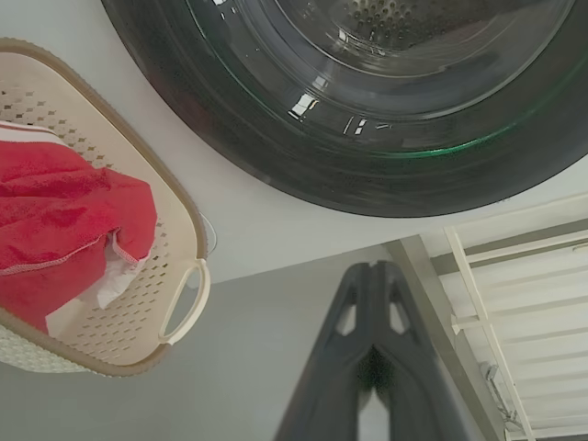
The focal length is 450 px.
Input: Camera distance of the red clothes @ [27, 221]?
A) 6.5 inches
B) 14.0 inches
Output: B
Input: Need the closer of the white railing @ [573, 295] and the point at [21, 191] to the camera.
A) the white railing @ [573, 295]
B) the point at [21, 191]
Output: B
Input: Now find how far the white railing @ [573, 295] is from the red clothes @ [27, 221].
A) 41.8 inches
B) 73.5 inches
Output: B
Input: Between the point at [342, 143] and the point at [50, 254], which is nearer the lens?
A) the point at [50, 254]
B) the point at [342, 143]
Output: A
